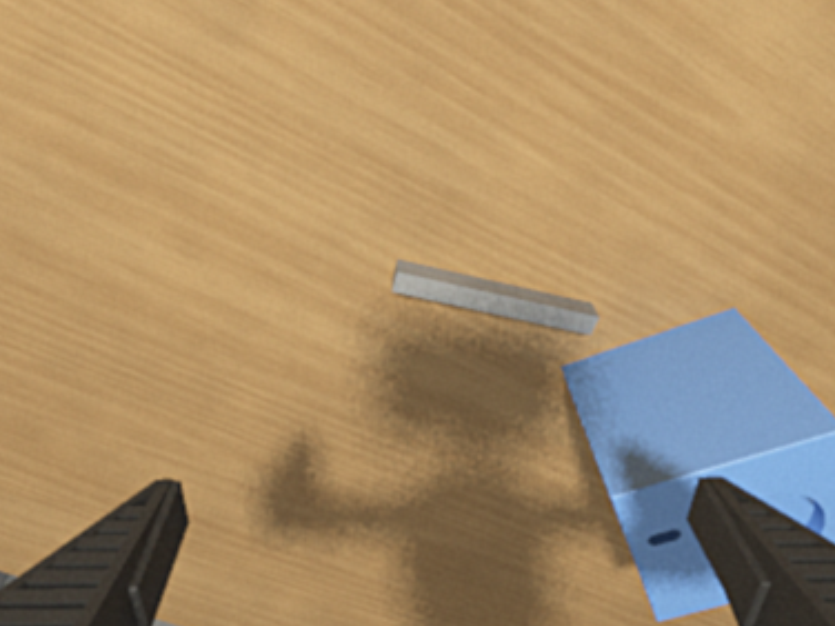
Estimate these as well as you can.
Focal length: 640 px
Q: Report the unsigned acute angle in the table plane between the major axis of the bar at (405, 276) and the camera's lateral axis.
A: 15 degrees.
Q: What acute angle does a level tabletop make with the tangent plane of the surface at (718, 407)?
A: 90 degrees.
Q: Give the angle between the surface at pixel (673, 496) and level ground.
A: 0 degrees.
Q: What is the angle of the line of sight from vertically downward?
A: 31 degrees.
